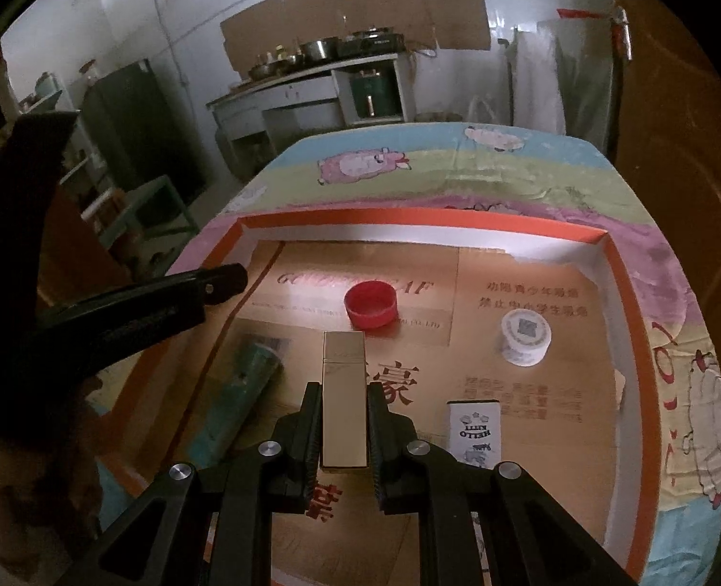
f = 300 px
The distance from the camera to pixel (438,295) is 18 cm.
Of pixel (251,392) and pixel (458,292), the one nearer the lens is pixel (251,392).
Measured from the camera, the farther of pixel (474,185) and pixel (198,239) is pixel (198,239).
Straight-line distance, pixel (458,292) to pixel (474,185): 15 cm.
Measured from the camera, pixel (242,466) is 6 cm away.
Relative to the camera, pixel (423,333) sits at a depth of 16 cm.
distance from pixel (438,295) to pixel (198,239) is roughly 28 cm
